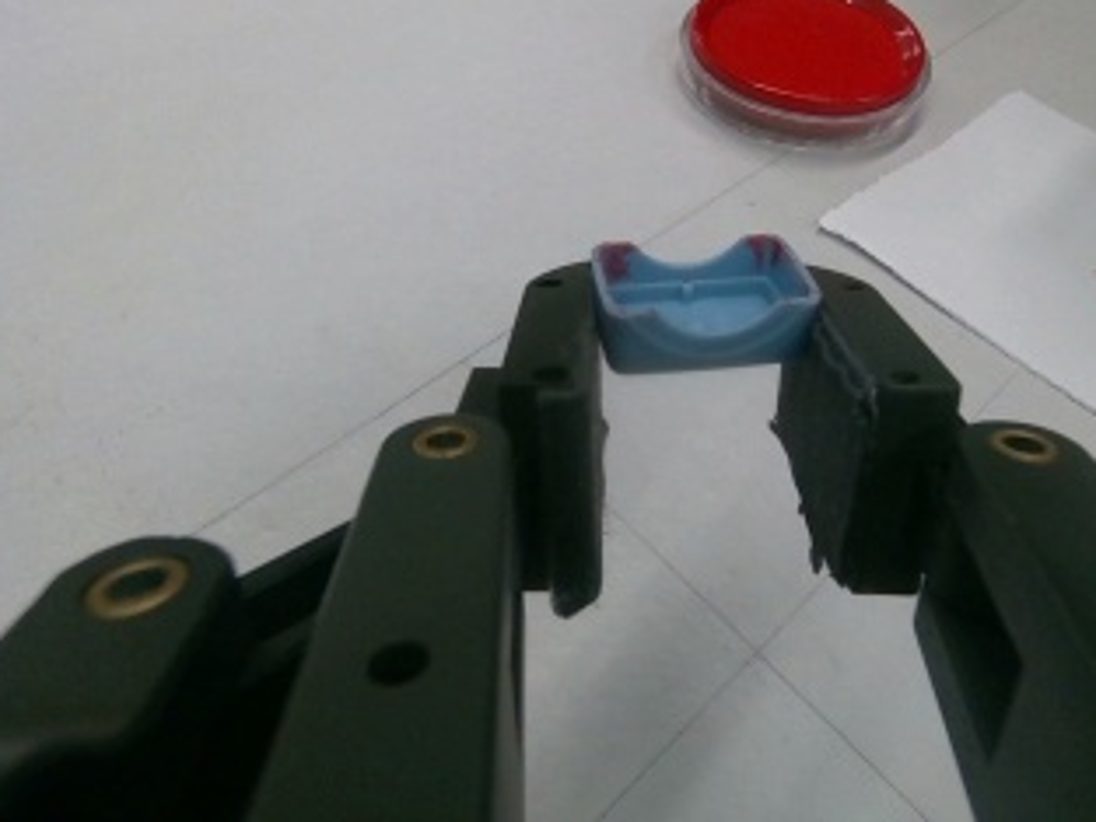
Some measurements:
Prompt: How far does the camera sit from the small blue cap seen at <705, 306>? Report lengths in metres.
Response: ~0.083 metres

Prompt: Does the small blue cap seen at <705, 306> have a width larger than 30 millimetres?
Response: No

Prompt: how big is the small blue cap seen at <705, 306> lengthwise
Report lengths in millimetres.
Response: ~23 millimetres

